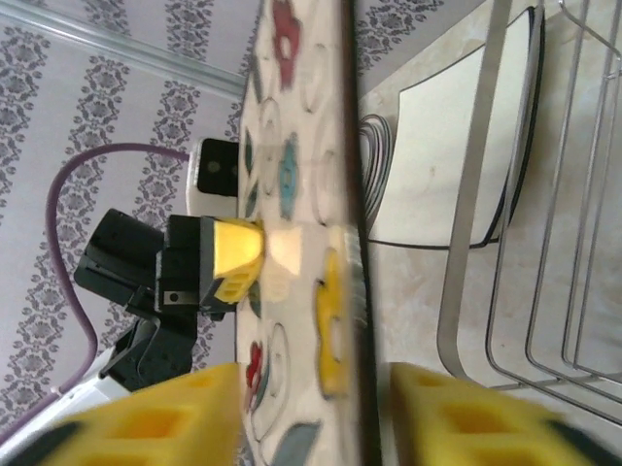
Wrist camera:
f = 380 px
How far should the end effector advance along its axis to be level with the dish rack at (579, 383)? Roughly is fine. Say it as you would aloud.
eleven centimetres
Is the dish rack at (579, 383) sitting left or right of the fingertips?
right
